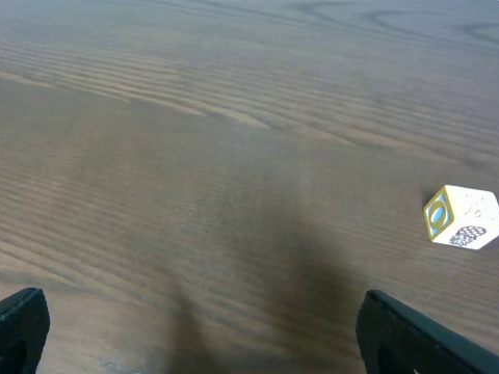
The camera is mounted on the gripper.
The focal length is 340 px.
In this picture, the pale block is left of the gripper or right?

right

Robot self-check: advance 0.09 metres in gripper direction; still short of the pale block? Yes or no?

yes

